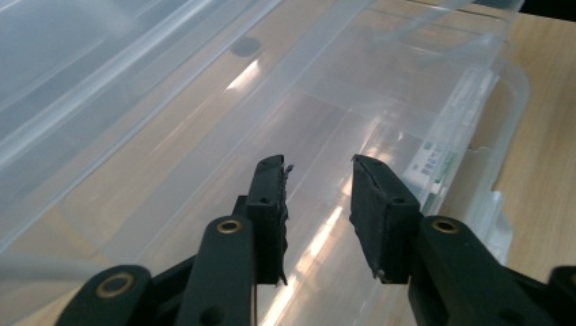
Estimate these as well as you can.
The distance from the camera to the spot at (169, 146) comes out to 396 mm.
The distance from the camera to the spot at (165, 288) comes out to 66 mm.
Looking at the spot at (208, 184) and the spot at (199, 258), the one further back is the spot at (208, 184).
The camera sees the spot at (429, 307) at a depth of 67 mm.
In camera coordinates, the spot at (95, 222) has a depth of 347 mm.
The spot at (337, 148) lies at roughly 356 mm from the camera.
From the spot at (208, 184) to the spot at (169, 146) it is 90 mm.
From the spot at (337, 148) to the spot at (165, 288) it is 306 mm.
